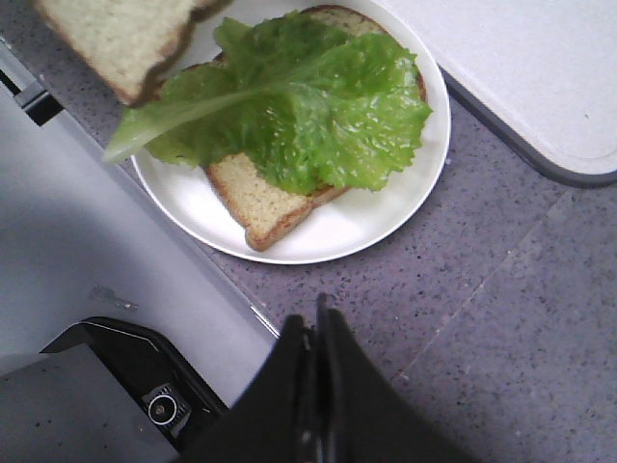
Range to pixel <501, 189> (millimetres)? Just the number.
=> 284
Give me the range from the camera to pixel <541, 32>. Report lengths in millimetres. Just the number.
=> 313
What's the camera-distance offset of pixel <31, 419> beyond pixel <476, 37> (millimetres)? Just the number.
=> 326
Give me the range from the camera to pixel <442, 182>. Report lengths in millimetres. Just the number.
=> 284
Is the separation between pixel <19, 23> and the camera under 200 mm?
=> No.
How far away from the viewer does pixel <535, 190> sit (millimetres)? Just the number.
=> 285
